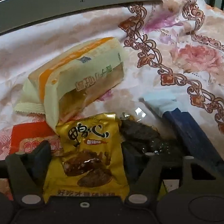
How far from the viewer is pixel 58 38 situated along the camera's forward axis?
20.6cm

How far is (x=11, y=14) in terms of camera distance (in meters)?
0.16

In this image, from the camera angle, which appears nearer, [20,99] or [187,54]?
[20,99]

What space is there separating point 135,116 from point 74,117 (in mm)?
62

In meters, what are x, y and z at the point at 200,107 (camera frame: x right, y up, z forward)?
(0.106, 0.004, 0.198)

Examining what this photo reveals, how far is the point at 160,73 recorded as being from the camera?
0.772 ft

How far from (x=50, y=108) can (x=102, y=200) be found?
0.356ft

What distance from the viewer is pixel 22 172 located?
0.243ft

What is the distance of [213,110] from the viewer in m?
0.20

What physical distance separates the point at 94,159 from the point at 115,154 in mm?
16

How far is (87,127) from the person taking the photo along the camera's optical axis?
151mm

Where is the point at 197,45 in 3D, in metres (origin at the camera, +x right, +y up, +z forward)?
(0.167, 0.121, 0.302)

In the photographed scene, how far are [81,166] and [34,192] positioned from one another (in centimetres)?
7.1

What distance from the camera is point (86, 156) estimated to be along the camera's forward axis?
0.14 m

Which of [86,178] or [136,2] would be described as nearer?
[86,178]

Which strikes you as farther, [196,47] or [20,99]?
[196,47]

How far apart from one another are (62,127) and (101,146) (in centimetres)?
3.7

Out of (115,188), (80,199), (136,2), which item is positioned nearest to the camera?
(80,199)

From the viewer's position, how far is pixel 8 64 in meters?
0.18

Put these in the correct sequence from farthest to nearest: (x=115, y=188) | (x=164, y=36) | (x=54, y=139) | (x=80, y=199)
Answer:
1. (x=164, y=36)
2. (x=54, y=139)
3. (x=115, y=188)
4. (x=80, y=199)

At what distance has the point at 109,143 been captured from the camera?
14.4cm

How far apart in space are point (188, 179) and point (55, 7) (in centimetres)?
21.2

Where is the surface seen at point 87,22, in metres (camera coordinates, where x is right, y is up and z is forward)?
(-0.029, 0.117, 0.215)
